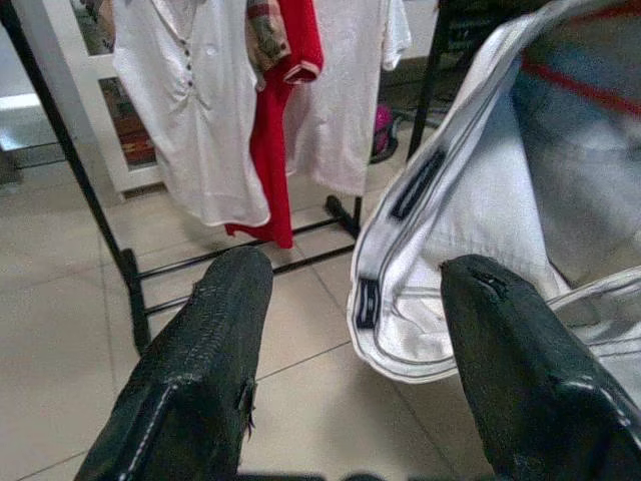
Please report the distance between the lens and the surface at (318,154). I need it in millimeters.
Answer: Estimated at 961 millimeters.
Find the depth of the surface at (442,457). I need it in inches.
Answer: Roughly 30.9 inches from the viewpoint.
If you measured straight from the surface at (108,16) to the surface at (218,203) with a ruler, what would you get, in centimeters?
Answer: 39.1 centimeters
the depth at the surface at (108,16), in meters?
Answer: The depth is 0.705 meters.
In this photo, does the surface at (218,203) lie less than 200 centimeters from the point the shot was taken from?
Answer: yep
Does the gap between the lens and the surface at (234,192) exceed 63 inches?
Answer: nope
